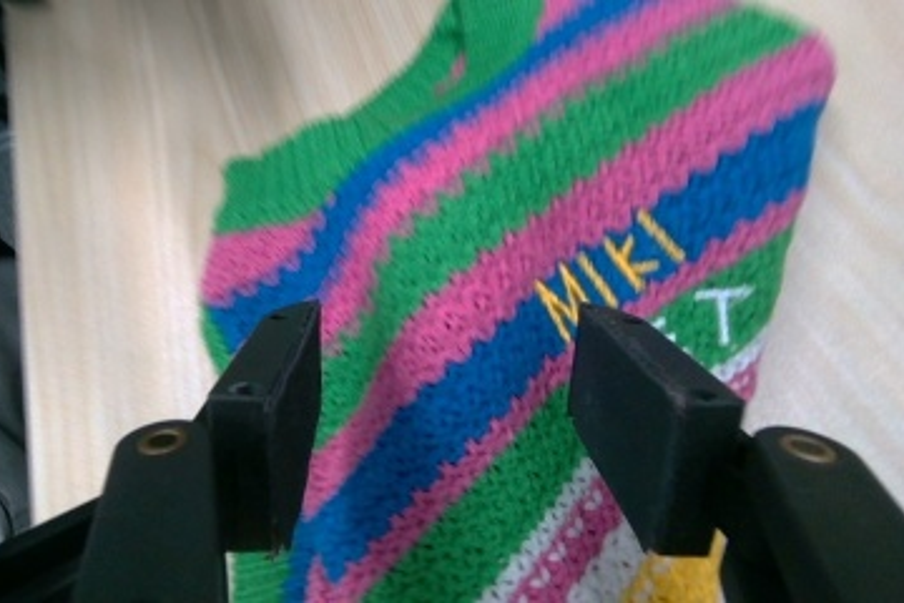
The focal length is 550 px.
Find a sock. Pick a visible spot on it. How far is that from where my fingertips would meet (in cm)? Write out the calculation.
Where the fingertips would meet: at (436, 333), depth ≈ 11.2 cm
Sock: at (598, 182), depth ≈ 13.1 cm
Forward = object depth - fingertip depth = 13.1 - 11.2 = 1.9 cm
Right of the fingertips ≈ 4.0 cm
Down from the fingertips ≈ -3.5 cm
Straight-line distance = sqrt(forward^2 + right^2 + down^2) = sqrt(1.9^2 + 4.0^2 + (-3.5)^2) = 5.6 cm
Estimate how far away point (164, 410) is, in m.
0.15
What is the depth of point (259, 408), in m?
0.07
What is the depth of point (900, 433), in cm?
11.4
